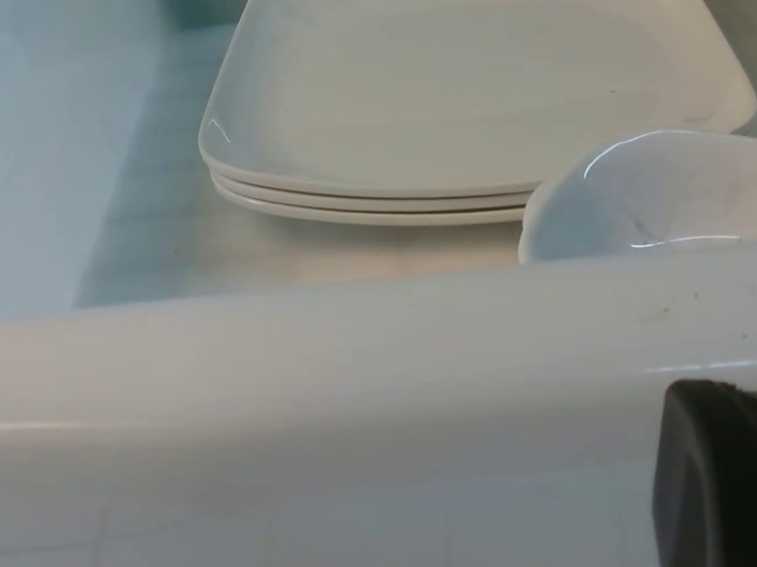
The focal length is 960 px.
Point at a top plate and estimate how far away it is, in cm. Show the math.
Position in the image: (429, 79)
Edge pixels: (210, 98), (730, 48)
Apparent span = sqrt((730 - 210)**2 + (98 - 48)**2) = 522 px
Actual span ~ 24.1 cm
Depth = focal length * actual span / apparent span = 960 * 24.1 / 522 = 44.3 cm
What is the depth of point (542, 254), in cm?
30.0
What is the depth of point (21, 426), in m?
0.140
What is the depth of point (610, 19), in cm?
50.3
